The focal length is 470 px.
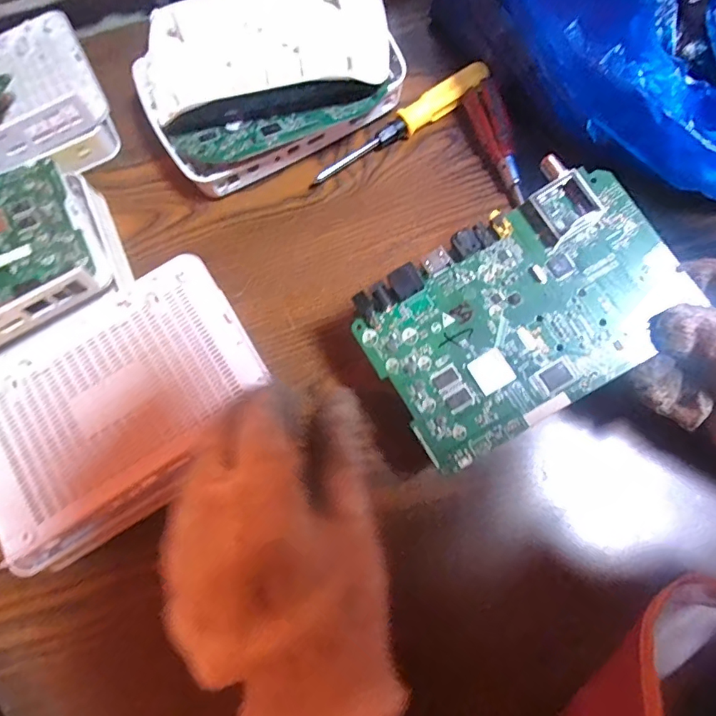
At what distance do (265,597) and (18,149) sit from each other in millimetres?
354

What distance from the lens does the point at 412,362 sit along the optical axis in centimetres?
26.6

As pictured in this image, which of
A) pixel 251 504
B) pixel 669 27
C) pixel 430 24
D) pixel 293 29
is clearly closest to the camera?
pixel 251 504

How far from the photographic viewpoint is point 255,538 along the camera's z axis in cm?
16.7

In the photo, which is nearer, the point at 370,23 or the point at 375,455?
the point at 375,455

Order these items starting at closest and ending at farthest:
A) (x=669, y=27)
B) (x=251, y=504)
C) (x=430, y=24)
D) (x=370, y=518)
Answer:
(x=251, y=504), (x=370, y=518), (x=669, y=27), (x=430, y=24)

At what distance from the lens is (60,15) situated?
371 mm

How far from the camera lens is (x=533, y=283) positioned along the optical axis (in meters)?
0.260

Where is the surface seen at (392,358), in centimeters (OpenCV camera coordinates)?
(2.0, 0.1, 26.7)

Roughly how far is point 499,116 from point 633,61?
0.328 ft

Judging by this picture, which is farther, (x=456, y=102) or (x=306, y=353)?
(x=456, y=102)

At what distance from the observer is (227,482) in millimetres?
178

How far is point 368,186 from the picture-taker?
1.184 feet

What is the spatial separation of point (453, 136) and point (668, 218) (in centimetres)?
16.9

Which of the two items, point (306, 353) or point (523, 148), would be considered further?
point (523, 148)

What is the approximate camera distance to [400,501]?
295 millimetres

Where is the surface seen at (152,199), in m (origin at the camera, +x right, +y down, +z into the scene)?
(-0.157, -0.121, 0.362)

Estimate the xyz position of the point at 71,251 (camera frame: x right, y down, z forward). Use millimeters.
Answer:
(-191, -71, 316)

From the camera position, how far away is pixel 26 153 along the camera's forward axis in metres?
0.338

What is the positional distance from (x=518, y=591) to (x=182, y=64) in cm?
42.5

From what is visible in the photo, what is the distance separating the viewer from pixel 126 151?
0.376 m

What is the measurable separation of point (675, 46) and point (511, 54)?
0.109 metres

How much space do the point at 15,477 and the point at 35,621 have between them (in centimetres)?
8.8
